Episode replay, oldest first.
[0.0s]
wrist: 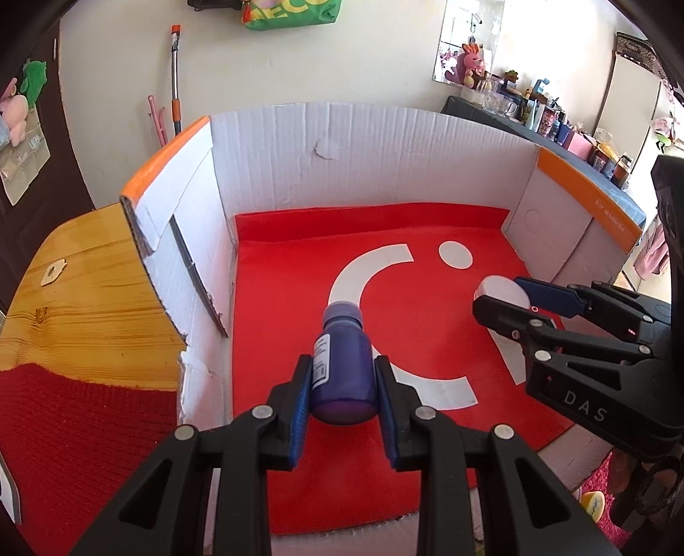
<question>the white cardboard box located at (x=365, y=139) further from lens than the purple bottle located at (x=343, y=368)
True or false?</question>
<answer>True.</answer>
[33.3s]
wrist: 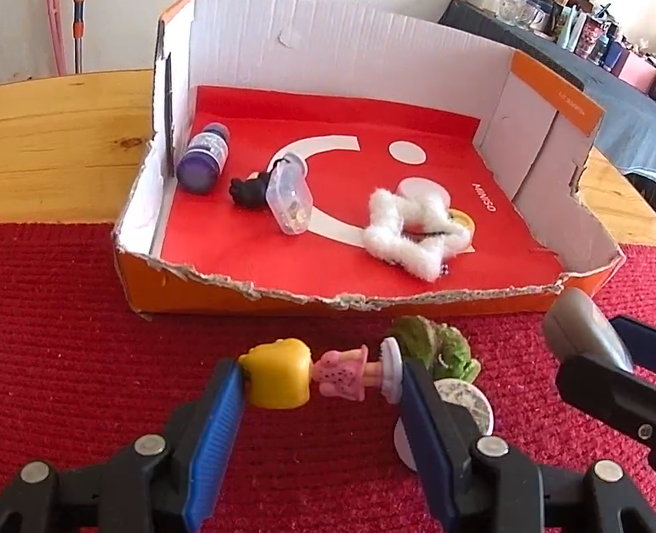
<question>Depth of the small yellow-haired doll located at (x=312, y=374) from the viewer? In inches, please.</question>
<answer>About 4.6 inches.</answer>
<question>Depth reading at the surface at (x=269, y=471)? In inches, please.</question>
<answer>About 5.7 inches.</answer>
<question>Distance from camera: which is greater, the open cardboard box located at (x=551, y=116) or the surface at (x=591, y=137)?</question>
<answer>The open cardboard box located at (x=551, y=116).</answer>
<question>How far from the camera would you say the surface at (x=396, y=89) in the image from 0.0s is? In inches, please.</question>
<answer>About 35.6 inches.</answer>
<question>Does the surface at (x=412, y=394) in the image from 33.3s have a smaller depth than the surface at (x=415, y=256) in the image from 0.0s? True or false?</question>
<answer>True.</answer>
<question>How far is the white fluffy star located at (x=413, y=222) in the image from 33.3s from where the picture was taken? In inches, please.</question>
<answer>About 9.5 inches.</answer>
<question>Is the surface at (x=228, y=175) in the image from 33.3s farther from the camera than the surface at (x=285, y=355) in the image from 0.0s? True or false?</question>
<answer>True.</answer>
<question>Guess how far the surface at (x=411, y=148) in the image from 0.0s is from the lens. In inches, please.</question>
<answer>About 6.8 inches.</answer>
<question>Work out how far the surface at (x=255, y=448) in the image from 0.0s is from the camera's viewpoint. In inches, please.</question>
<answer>About 2.3 inches.</answer>
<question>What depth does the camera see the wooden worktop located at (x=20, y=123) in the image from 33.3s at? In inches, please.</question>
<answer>About 11.1 inches.</answer>
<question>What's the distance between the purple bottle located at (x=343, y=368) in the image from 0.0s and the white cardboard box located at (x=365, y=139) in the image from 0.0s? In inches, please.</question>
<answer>About 5.8 inches.</answer>
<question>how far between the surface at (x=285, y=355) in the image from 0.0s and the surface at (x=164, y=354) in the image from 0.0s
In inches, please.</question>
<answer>About 3.4 inches.</answer>
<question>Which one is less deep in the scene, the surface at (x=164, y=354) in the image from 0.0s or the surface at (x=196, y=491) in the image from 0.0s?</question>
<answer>The surface at (x=196, y=491) in the image from 0.0s.</answer>
